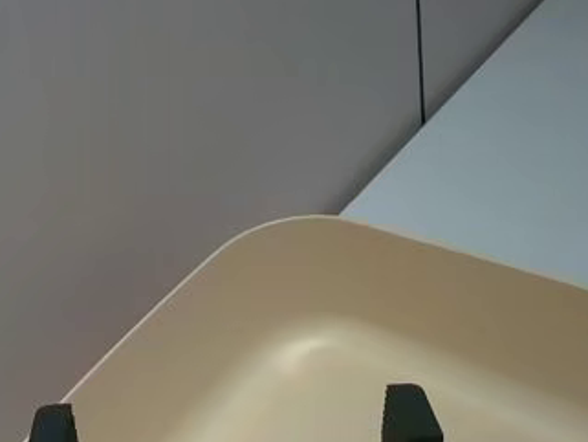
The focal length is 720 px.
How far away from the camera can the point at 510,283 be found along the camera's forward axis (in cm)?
33.6

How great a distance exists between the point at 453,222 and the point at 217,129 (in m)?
0.181

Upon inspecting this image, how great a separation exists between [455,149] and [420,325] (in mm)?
195

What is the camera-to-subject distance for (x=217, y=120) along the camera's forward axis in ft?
1.187

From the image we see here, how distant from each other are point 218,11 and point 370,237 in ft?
0.430

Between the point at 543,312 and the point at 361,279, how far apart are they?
0.301 feet

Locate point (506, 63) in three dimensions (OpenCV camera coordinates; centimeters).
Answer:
(17.1, -12.7, 63.3)

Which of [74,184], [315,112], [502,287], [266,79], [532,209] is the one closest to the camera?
[74,184]

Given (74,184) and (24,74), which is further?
(74,184)

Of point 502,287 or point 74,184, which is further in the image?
point 502,287

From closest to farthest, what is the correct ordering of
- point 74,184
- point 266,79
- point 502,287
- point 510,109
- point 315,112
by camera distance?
1. point 74,184
2. point 502,287
3. point 266,79
4. point 315,112
5. point 510,109

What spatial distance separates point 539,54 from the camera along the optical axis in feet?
2.116

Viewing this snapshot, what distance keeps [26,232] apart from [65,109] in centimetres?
5.1

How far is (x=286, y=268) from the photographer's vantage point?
14.95 inches

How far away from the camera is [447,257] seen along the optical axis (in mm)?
350

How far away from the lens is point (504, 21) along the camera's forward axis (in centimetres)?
65.9

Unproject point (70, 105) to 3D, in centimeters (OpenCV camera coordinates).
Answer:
(-8.8, -4.6, 28.0)

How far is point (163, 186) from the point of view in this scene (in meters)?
0.343

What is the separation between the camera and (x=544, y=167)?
1.709 feet

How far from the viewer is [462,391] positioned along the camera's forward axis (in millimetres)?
367

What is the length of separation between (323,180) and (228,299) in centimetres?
14.7

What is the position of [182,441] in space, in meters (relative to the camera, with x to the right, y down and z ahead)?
(-0.054, 0.106, 0.338)
